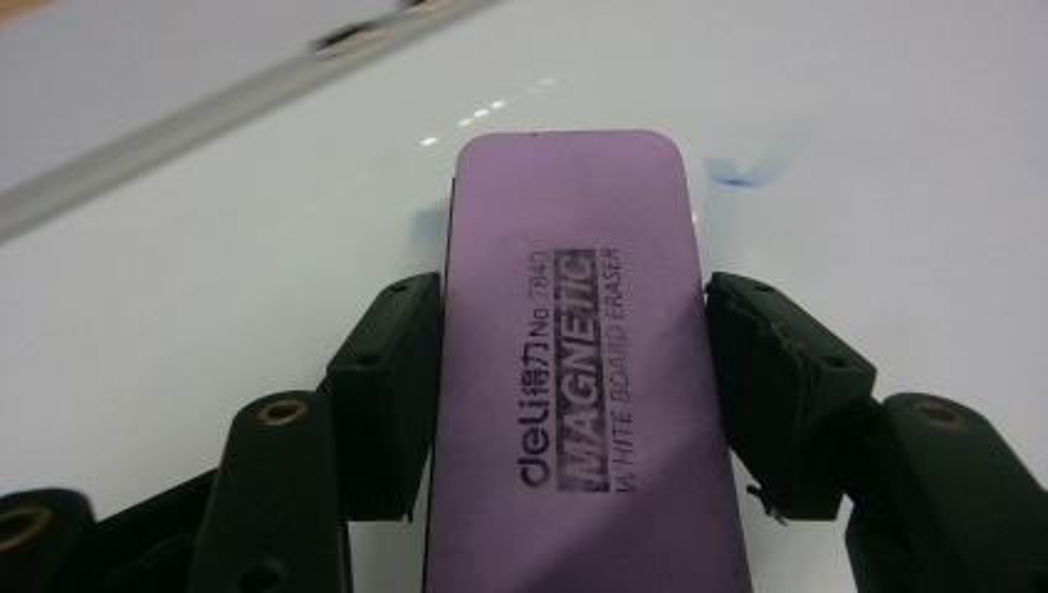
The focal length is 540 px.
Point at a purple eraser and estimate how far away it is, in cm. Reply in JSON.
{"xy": [584, 502], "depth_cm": 7.7}
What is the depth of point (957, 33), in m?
0.173
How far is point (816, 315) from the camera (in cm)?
13.1
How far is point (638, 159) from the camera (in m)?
0.105
